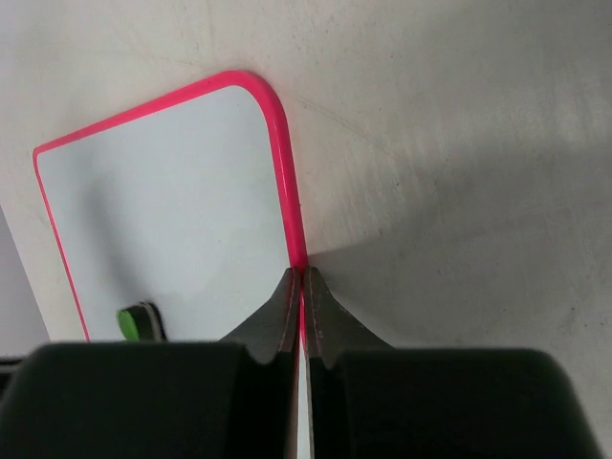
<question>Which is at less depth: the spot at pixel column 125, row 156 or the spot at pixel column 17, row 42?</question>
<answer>The spot at pixel column 125, row 156</answer>
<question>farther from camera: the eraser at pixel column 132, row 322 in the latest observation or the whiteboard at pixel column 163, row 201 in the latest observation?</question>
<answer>The eraser</answer>
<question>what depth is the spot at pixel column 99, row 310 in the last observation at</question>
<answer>About 0.348 meters</answer>
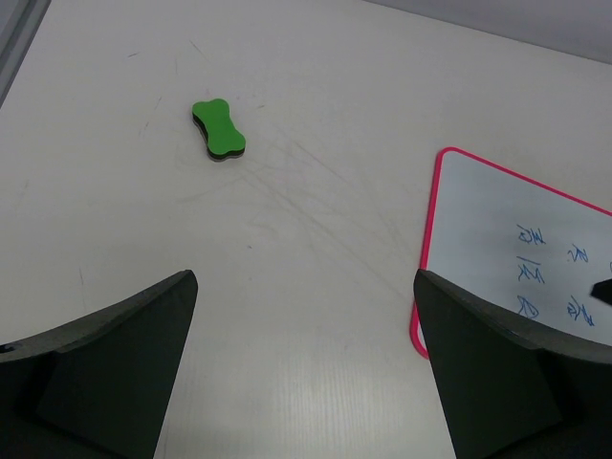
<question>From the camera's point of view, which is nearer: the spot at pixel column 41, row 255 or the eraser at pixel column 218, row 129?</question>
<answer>The spot at pixel column 41, row 255</answer>
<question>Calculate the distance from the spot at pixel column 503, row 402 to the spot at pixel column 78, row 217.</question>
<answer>About 0.374 meters</answer>
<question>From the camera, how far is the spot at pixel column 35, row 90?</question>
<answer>About 0.394 meters</answer>
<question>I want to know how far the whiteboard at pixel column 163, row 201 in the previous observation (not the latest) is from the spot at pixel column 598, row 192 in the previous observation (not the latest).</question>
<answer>About 0.195 meters</answer>
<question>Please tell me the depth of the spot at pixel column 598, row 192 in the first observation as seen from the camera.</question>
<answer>About 0.083 meters</answer>
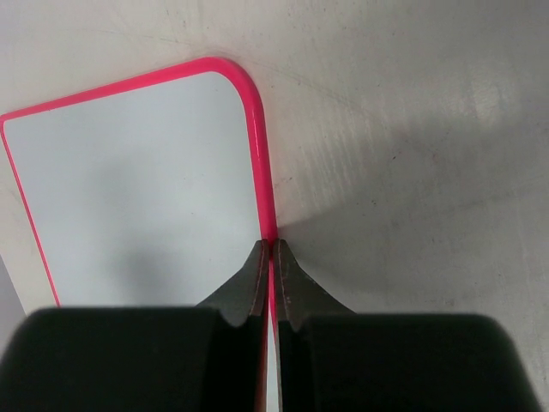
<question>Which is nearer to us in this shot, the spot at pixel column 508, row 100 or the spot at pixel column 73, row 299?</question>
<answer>The spot at pixel column 508, row 100</answer>
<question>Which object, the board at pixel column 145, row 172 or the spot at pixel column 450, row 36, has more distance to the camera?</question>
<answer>The board at pixel column 145, row 172</answer>
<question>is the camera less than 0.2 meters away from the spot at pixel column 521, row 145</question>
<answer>Yes</answer>
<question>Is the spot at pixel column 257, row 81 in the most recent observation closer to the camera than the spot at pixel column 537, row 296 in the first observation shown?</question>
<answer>No</answer>
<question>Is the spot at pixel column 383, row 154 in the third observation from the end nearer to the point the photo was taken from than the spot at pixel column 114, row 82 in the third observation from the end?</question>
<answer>Yes</answer>
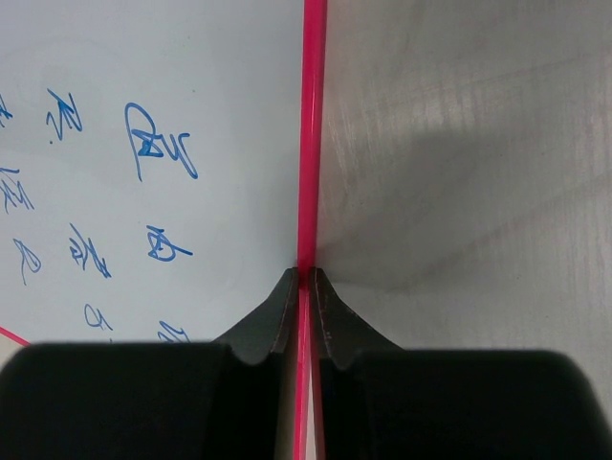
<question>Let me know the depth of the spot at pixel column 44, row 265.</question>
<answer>About 0.269 meters</answer>
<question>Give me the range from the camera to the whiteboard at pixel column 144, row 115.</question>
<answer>About 0.173 meters</answer>
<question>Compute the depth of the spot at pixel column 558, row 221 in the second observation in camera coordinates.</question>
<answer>About 0.485 meters</answer>
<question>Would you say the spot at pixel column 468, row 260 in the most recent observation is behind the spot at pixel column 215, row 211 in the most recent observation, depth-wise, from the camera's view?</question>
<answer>No</answer>
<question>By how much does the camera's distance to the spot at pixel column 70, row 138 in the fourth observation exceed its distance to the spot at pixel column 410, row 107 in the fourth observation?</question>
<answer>About 0.090 meters</answer>
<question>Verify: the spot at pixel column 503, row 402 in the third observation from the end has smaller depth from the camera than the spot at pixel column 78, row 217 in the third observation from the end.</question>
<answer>Yes</answer>
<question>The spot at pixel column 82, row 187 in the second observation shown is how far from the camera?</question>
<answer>About 0.360 meters</answer>
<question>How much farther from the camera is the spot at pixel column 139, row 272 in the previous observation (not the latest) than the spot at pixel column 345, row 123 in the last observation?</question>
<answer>0.111 meters</answer>
